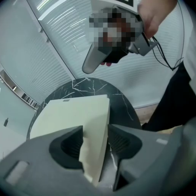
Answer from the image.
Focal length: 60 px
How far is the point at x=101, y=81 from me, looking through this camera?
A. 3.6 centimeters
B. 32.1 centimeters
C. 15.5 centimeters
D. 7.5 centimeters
B
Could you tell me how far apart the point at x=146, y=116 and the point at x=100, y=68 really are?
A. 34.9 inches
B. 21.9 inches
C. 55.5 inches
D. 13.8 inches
A
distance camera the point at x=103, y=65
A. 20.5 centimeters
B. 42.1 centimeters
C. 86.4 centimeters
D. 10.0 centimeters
B
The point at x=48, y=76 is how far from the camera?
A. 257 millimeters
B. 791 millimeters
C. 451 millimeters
C
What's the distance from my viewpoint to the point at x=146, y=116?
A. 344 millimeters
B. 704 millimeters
B
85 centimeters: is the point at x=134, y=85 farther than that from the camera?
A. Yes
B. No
B
